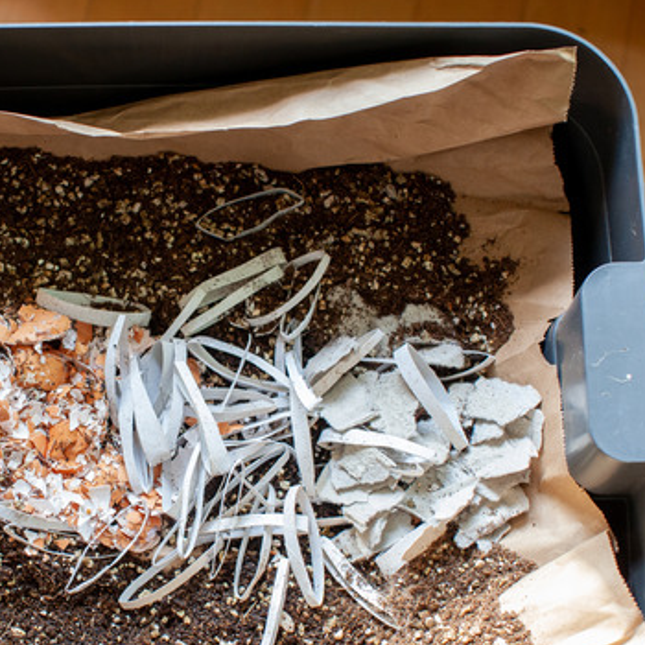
- How distant is the gray plastic bin near (89, 76) from point (43, 271)?
1: 12.1 centimeters 2: 8.3 centimeters
- 1
- How far away from the viewer does the crumpled paper liner near (207, 124) sit?
1: 48.8 centimeters 2: 81.4 centimeters 3: 29.3 centimeters 4: 135.5 centimeters
- 2
- distance from camera to the blue-gray handle grip near (610, 380)?
1: 75.0 centimeters 2: 35.7 centimeters
- 1
- How far does the camera sit from the gray plastic bin near (89, 76)?
1: 81.7 centimeters 2: 120.5 centimeters
- 1
- What's the depth of point (349, 498) in this frame?
1: 84.3 centimeters 2: 182.9 centimeters
- 1
